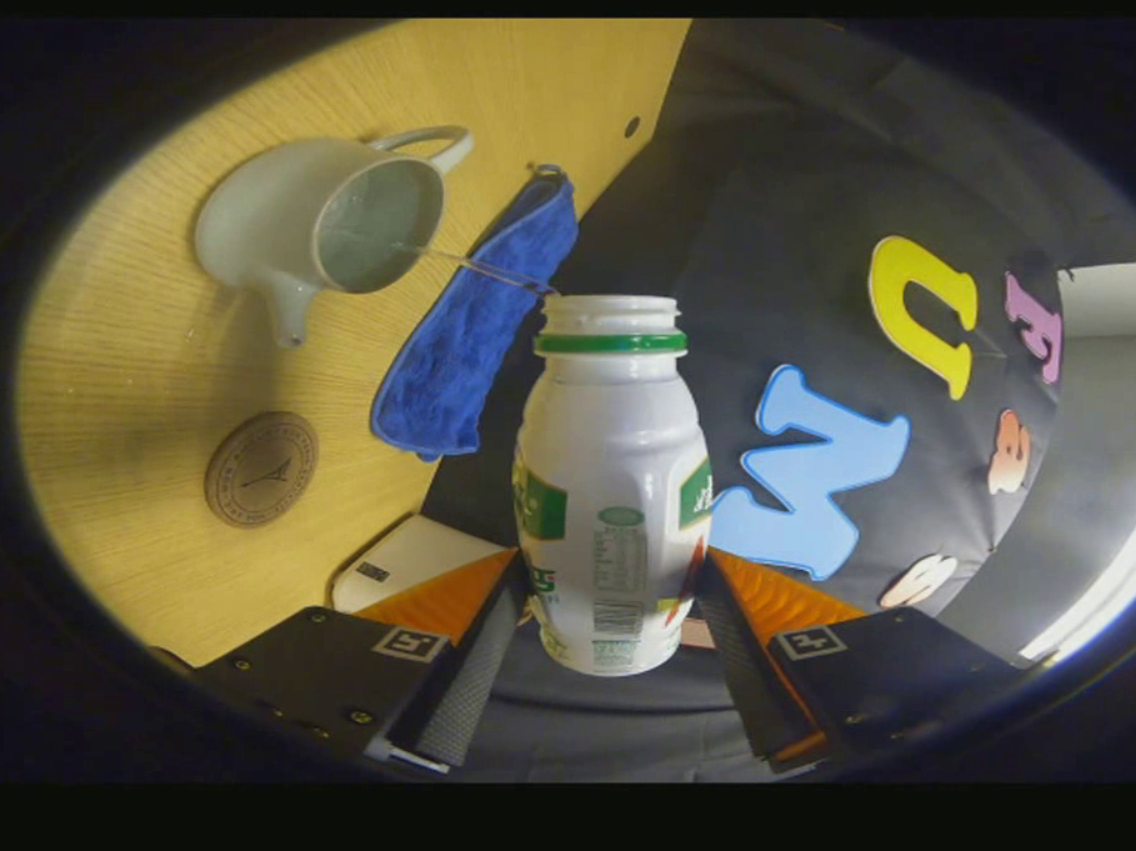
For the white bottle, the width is 0.057 meters.
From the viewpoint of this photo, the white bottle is 0.093 meters away.
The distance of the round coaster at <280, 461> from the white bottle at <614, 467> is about 0.213 meters.
